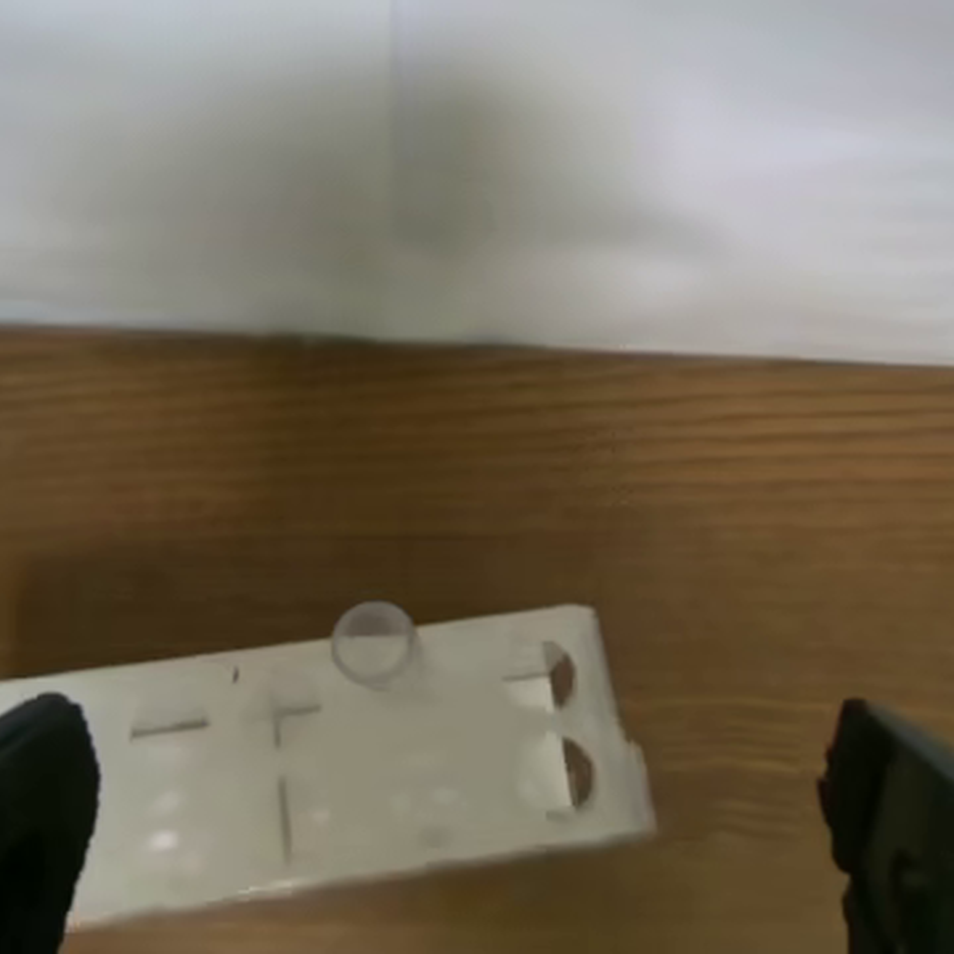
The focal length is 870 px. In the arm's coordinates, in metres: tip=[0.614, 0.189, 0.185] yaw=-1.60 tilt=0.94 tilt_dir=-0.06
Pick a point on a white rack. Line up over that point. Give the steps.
White rack: pixel (253, 772)
Going straight down, the gripper lands at: (433, 822)
Gap right in the picture: about -0.040 m
Gap up in the picture: about 0.009 m
Picture right, in the arm's axes = (cos(yaw), sin(yaw)) = (cos(-1.60), sin(-1.60)) = (-0.029, -1.000)
Picture up, in the arm's axes = (-sin(yaw), cos(yaw)) = (1.000, -0.029)
Move = gap right * picture right + gap up * picture up = -0.040 * (-0.029, -1.000) + 0.009 * (1.000, -0.029) = (0.010, 0.040) m
Goal = tip + move = (0.614, 0.189) + (0.010, 0.040) = (0.624, 0.229) m
Distance to move = sqrt(0.010^2 + 0.040^2) = 0.041 m
Lined up already (within 0.02 m)? 0.041 >= 0.02, so no
